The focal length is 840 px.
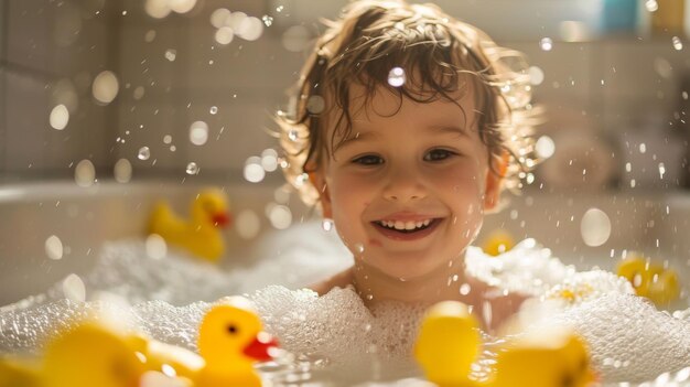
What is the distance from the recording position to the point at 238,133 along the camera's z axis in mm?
2477

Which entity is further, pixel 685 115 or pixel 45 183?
pixel 685 115

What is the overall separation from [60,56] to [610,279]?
1384 mm

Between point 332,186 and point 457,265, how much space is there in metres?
0.24

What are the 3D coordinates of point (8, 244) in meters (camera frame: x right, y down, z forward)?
(-0.56, 0.08, 1.39)

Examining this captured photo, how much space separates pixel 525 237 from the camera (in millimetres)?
2012

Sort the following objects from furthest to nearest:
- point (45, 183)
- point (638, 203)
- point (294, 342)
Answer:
point (638, 203) > point (45, 183) > point (294, 342)

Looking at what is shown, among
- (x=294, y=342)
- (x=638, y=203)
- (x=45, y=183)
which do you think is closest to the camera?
(x=294, y=342)

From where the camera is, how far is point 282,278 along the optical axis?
185 cm

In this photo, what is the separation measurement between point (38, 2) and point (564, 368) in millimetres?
1610

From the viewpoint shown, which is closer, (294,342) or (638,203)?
(294,342)

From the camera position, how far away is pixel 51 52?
2.01 metres

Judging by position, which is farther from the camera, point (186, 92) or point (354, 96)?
point (186, 92)

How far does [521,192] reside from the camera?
6.98 ft

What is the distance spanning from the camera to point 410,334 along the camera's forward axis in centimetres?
119

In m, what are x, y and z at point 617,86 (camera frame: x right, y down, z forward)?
(0.80, -0.31, 2.47)

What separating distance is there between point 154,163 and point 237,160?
24 cm

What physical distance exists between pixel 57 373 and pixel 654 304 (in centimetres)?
94

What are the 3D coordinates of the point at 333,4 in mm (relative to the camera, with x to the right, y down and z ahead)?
(-29, -478, 2137)

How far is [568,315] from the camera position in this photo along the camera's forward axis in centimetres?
121

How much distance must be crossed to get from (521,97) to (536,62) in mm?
920

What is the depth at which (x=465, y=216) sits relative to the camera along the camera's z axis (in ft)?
4.09

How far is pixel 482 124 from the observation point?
1286 millimetres
